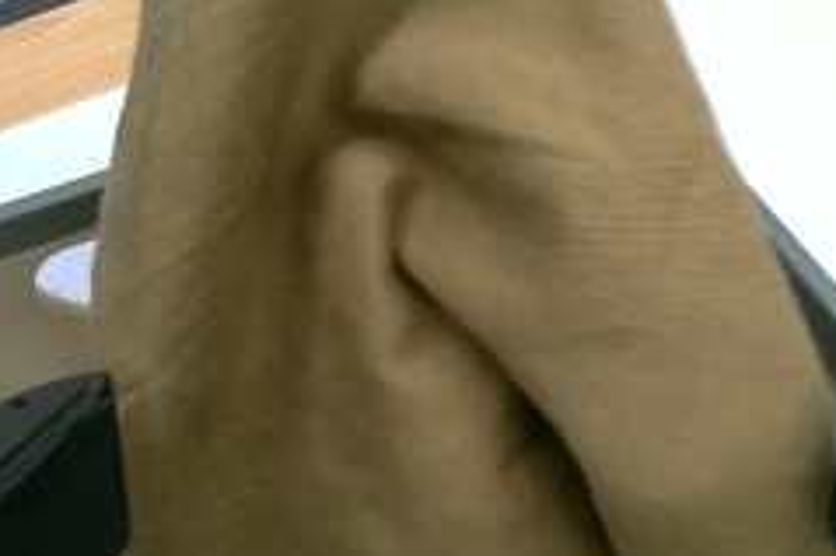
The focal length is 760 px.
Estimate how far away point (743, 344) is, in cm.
8.8
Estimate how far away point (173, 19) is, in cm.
8.7
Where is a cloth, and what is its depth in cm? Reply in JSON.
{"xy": [445, 389], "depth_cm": 10.2}
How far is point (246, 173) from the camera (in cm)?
9.5
